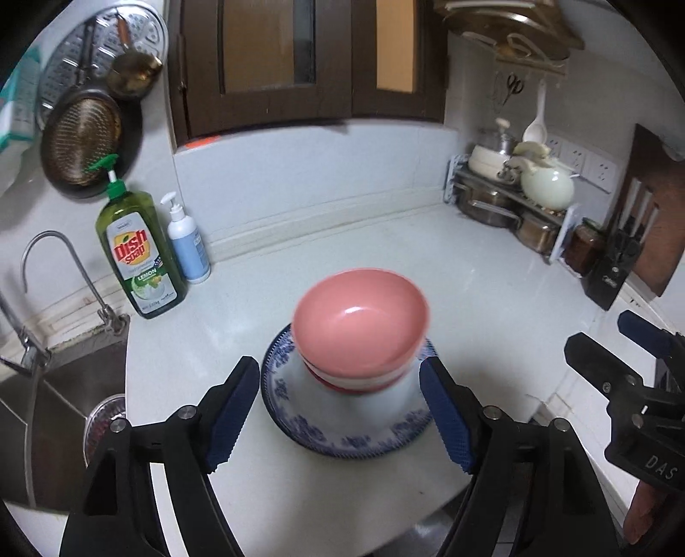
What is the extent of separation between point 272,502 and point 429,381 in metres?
0.231

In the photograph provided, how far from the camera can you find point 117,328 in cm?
37.7

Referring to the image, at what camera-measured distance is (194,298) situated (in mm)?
438

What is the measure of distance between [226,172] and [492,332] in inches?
21.84

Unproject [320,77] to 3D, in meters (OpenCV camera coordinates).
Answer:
(-0.035, -0.410, 0.385)

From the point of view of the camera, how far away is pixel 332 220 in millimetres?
615

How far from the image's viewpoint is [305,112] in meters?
0.429

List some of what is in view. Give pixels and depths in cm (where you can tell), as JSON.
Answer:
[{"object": "tall green dish soap bottle", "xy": [137, 253], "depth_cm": 32.0}, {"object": "white stone countertop", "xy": [492, 291], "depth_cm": 44.7}, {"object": "steel sink", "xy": [52, 411]}, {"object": "shorter white-and-blue lotion bottle", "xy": [186, 244], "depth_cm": 40.9}, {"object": "smooth pink bowl", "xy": [362, 326], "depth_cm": 28.1}]

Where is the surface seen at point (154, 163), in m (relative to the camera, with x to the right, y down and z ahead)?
(-0.330, -0.227, 0.346)

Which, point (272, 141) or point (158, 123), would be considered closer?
point (158, 123)

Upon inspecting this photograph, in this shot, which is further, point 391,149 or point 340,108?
point 391,149

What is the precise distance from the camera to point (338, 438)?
0.803 ft

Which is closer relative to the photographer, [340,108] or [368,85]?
[340,108]

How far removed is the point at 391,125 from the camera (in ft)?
1.789

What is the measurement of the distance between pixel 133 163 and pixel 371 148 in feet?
1.689

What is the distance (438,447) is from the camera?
0.245 metres

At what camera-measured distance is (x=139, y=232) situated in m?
0.308

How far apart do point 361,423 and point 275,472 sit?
4.37 inches
